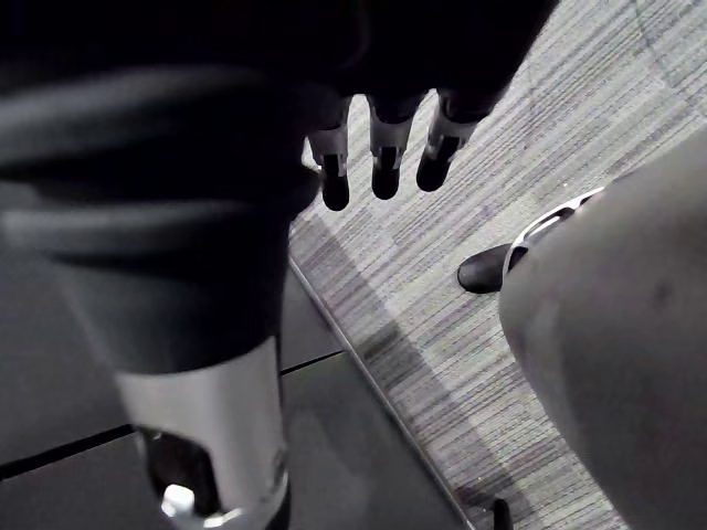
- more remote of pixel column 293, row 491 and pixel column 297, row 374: pixel column 297, row 374
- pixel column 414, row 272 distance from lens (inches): 24
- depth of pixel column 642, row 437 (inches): 4
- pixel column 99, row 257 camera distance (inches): 2
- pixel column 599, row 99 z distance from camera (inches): 20
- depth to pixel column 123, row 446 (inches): 6
